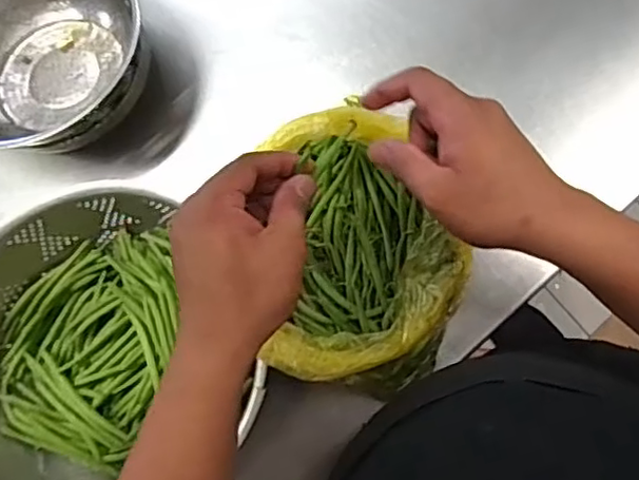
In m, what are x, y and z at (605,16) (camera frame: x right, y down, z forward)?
(0.317, -0.247, 0.645)

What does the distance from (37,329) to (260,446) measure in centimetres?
24.4

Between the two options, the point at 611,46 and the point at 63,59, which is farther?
the point at 63,59

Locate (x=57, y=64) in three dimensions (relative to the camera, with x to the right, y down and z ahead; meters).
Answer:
(-0.278, -0.198, 0.785)

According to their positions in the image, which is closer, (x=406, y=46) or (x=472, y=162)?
(x=472, y=162)

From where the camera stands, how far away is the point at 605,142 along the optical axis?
0.624 m

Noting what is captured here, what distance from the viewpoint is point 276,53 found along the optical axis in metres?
0.734

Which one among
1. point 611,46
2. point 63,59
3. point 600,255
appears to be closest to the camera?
point 600,255

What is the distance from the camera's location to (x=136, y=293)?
68.4 cm

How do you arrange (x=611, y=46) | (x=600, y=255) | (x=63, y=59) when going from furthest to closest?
(x=63, y=59) → (x=611, y=46) → (x=600, y=255)

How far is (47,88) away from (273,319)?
0.483 metres

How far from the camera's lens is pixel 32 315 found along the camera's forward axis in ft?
2.323

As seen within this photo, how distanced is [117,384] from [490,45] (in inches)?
19.80

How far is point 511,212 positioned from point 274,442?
42.0 centimetres

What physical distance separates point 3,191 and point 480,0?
0.565 meters

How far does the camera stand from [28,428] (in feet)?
2.297

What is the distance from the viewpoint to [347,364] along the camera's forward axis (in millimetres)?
521

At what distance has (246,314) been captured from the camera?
416 millimetres

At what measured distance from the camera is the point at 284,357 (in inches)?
21.41

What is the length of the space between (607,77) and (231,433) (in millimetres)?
515

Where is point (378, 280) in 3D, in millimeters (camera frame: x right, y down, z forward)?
(55, 33, 552)

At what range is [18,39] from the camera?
787 millimetres
